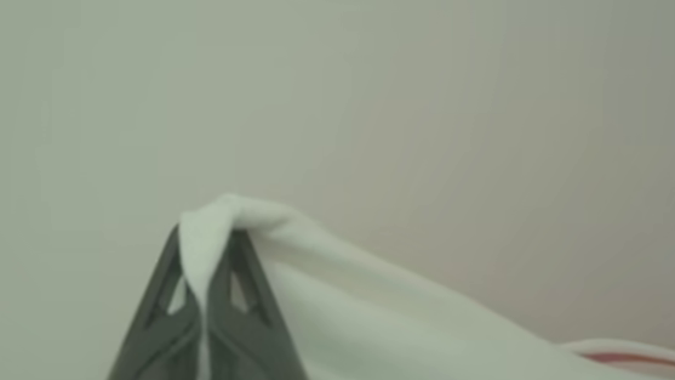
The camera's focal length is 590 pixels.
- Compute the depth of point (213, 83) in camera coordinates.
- That's 0.301 m.
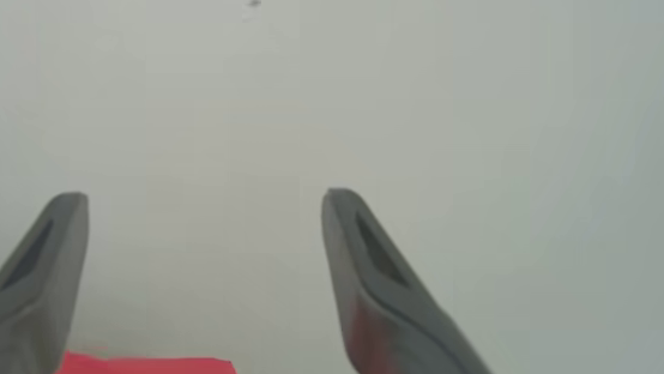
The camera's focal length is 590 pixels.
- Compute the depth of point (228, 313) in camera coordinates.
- That's 0.503 m.
